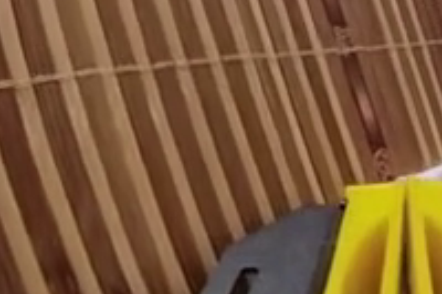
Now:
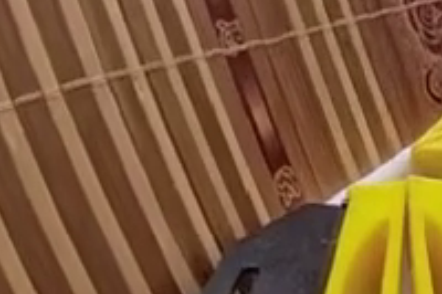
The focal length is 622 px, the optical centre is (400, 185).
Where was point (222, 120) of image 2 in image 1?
[334, 105]
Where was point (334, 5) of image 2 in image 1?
[412, 29]
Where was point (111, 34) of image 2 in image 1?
[259, 24]
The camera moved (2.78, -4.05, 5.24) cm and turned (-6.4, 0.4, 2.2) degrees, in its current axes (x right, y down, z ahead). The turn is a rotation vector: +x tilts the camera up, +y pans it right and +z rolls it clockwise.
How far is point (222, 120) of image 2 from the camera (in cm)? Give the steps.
Match in image 1: (334, 105)
Lens distortion: too large to triangulate
Depth by eye ~ 20.2 cm
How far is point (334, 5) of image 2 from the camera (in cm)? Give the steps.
Match in image 1: (412, 29)
Lens distortion: small
Corrected for the turn = (412, 29) rotated by (6.4, -0.4, -2.2) degrees = (400, -48)
Shift in x = 400 - 334 = 66 px
Pixels from centre = 400 - 400 = 0 px
Depth = (focal length * move right - pixels from centre * move ahead) / shift = (622 * 2.78 - 0 * 5.24) / 66 = (1729.16 - 0) / 66 = 1729.16 / 66 = 26.2 cm
